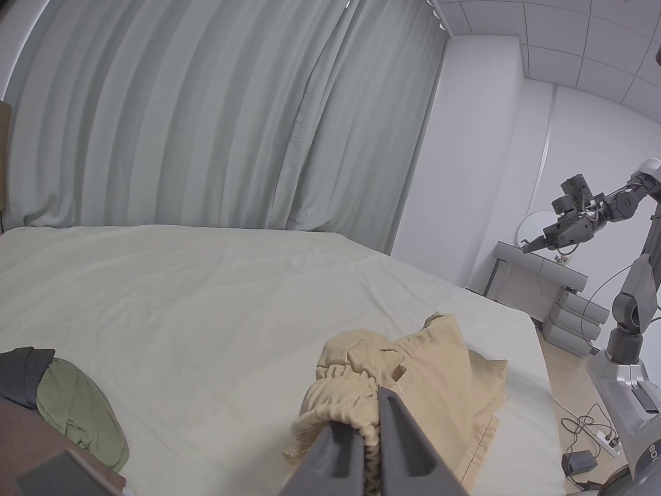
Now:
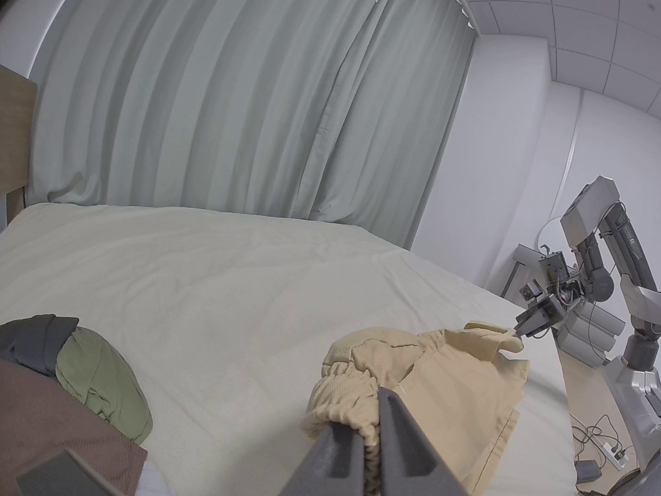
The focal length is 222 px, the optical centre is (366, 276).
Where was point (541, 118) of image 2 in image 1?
[514, 116]
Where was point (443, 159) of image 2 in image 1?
[419, 161]
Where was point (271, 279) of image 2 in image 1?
[243, 297]
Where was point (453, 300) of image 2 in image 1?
[432, 304]
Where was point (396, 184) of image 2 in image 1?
[373, 189]
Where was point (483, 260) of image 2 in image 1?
[464, 259]
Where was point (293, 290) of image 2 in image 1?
[266, 306]
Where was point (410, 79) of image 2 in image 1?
[382, 83]
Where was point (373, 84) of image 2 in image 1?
[345, 90]
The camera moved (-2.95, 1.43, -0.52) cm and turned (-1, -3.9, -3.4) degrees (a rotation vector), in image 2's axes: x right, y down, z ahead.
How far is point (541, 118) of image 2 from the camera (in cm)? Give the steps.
In image 1: (514, 116)
Lens distortion: too large to triangulate
Depth by eye ≈ 167.8 cm
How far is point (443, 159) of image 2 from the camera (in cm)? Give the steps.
In image 1: (419, 161)
Lens distortion: too large to triangulate
Depth by eye ≈ 198.5 cm
